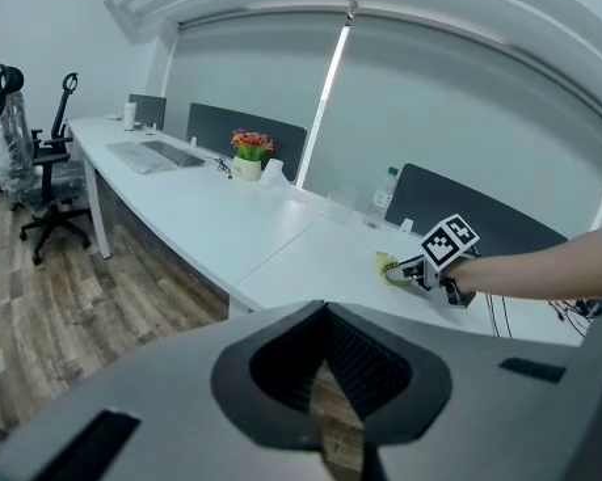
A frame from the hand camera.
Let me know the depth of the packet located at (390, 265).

Around 426 mm.

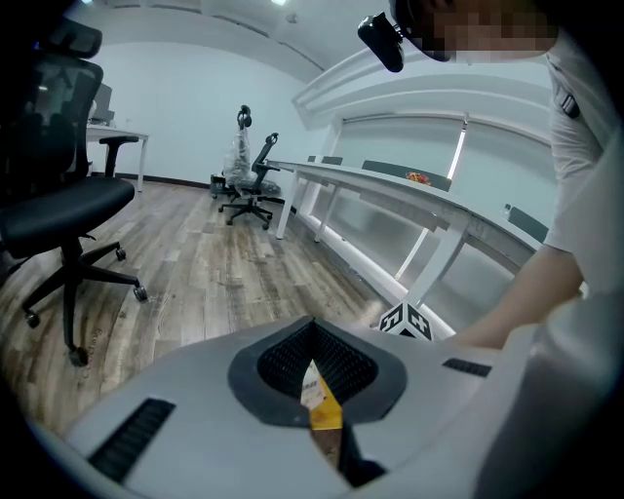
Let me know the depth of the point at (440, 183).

Around 735 mm.

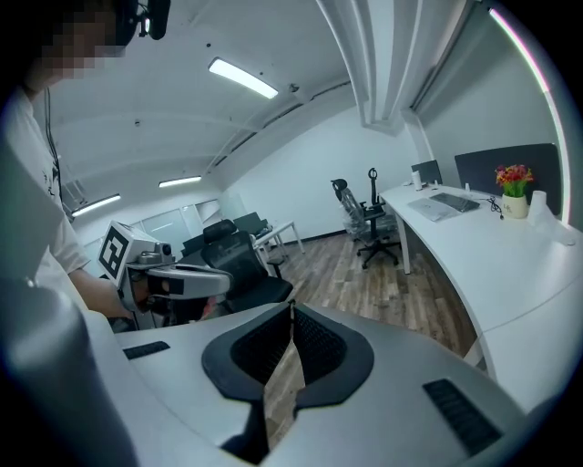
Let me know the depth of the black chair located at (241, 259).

Around 1327 mm.

